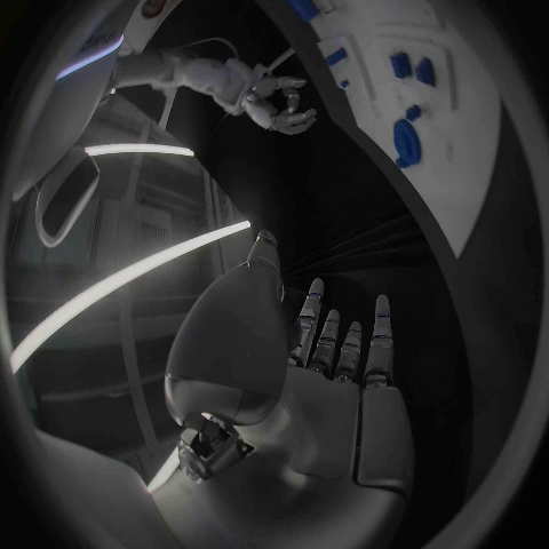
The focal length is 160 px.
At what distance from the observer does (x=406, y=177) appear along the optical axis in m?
0.226
